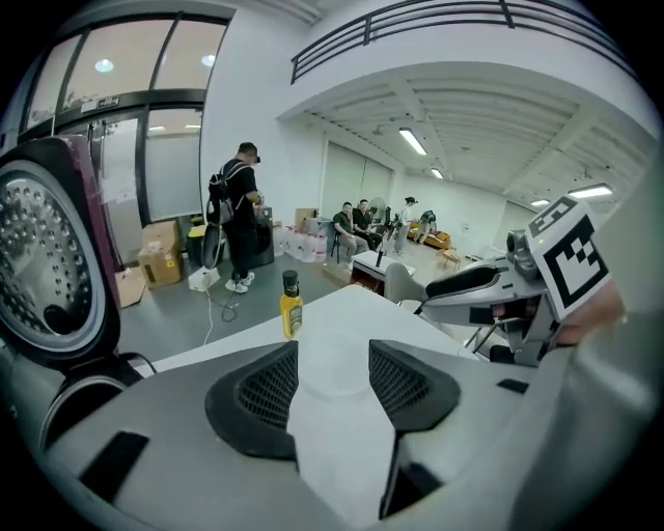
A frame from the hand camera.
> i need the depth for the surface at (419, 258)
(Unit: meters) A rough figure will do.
It's 3.9 m away.
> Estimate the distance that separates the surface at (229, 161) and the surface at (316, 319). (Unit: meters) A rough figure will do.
Looks like 1.6 m.
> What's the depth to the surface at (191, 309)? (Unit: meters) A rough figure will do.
1.3 m, roughly.
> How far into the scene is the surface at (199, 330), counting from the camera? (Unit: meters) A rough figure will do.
Maybe 1.1 m.
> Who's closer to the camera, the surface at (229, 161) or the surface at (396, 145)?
The surface at (229, 161) is closer.
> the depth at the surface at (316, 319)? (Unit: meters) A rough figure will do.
Maybe 0.5 m.
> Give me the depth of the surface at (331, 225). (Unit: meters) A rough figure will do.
That's 3.2 m.
